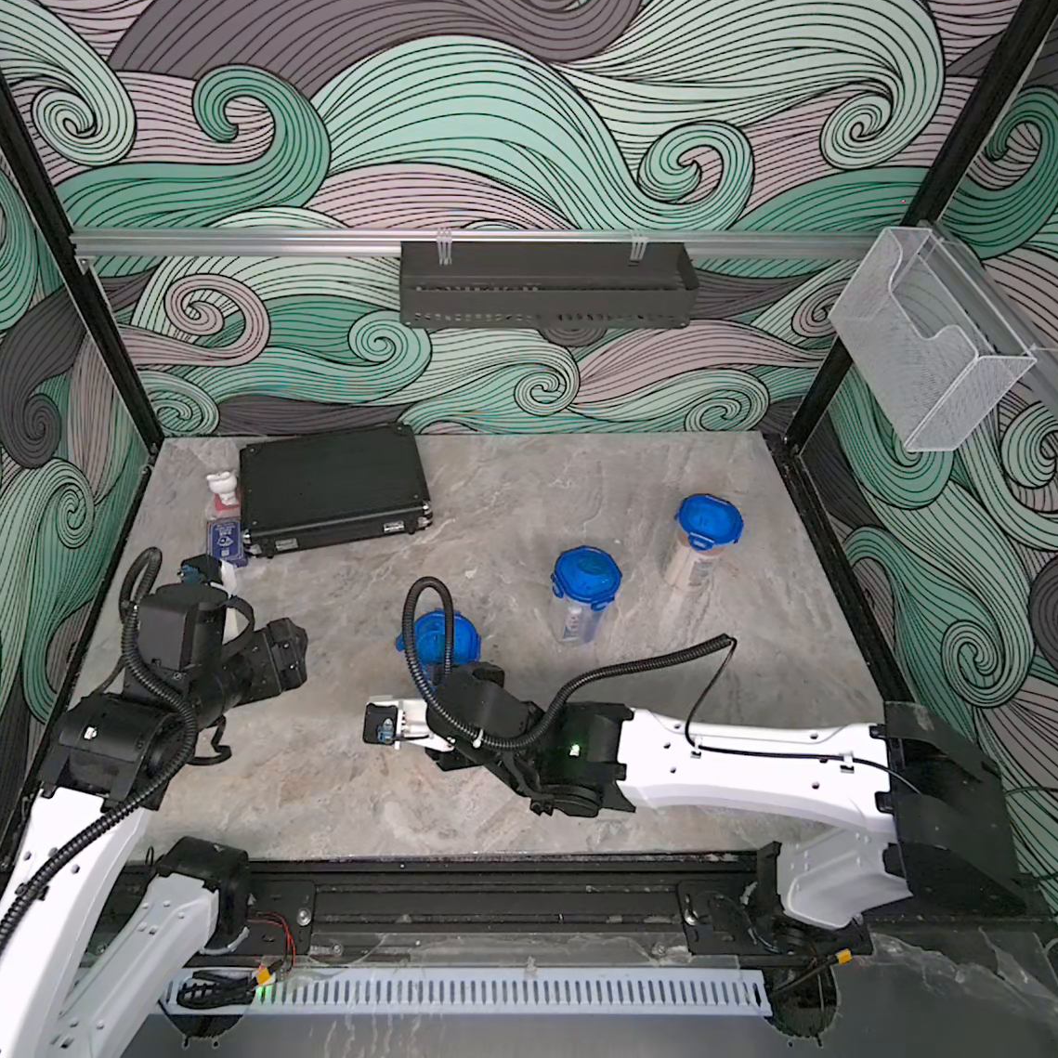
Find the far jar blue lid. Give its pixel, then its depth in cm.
(710, 522), 93.6 cm
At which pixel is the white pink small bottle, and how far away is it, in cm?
(221, 512), 112.4 cm
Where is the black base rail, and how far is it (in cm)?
(645, 904), 77.5 cm
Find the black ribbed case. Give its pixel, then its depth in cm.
(371, 484), 106.6 cm
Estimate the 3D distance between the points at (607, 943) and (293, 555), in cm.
65.9
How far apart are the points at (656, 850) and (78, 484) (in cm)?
95.6
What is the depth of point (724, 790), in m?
0.481
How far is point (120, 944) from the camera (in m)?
0.560
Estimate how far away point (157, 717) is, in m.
0.480
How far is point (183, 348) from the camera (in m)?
1.149
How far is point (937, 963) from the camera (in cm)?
72.0
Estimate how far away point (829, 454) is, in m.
1.185
